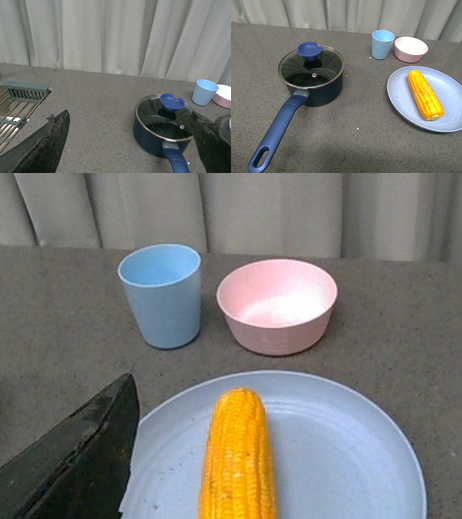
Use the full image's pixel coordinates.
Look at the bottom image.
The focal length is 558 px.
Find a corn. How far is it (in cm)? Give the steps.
Location: (236, 487)
Endpoints: (201, 489), (275, 489)
Size in pixels = 275 − 201 = 74 px
True size ≈ 4.8 cm
Depth = focal length × true size ÷ size in pixels = 558 × 4.8 ÷ 74 = 36.2 cm
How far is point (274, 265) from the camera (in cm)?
60.1
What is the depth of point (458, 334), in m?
0.56
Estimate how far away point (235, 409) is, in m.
0.41
